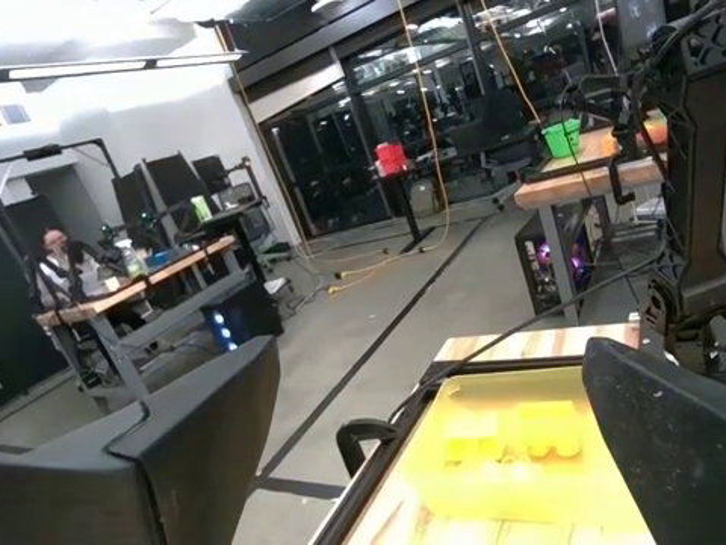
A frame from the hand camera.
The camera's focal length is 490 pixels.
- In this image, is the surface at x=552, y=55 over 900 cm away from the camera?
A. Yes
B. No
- B.
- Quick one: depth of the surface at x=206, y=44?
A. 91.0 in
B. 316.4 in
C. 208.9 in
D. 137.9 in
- C.
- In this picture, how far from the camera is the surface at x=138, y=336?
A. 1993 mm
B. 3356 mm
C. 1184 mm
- B.
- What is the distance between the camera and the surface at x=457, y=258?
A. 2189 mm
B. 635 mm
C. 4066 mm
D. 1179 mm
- C.
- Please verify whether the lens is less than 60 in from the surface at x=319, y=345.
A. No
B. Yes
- A.
